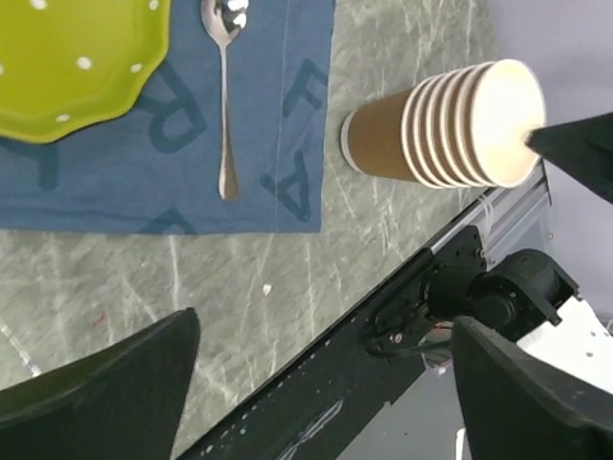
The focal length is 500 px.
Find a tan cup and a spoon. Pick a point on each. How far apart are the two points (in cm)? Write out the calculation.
Tan cup: at (371, 130), depth ≈ 41.8 cm
Spoon: at (223, 7), depth ≈ 35.7 cm
Difference in the image plane ≈ 13.3 cm
Depth difference = 41.8 - 35.7 = 6.1 cm
Straight-line distance = √(difference in the image plane² + depth difference²) = √(13.3² + 6.1²) = 14.6 cm
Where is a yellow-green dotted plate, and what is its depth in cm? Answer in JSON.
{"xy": [51, 41], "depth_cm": 29.4}
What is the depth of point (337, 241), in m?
0.478
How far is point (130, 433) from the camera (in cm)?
10.2
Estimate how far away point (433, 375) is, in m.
0.599
